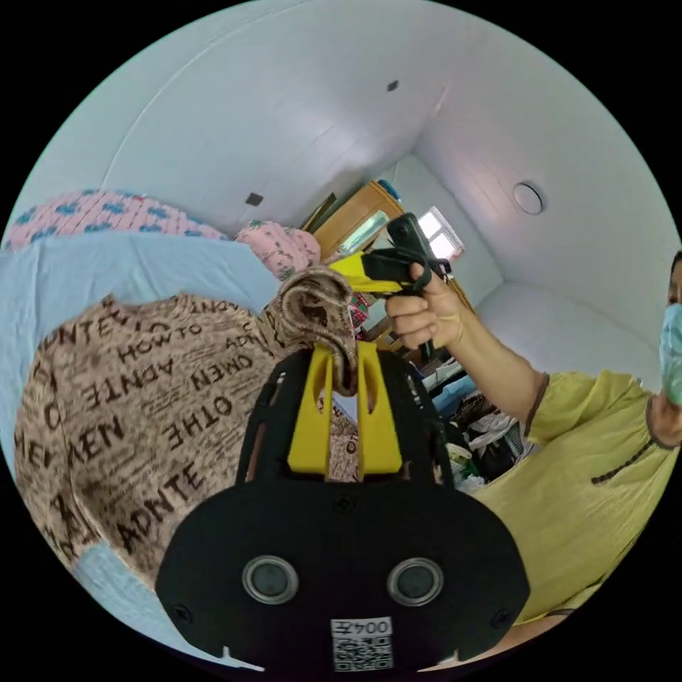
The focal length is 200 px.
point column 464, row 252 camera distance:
375 centimeters
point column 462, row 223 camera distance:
348 centimeters
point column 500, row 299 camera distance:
351 centimeters
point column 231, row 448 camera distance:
37 centimeters
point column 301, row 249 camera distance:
232 centimeters
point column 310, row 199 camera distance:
245 centimeters
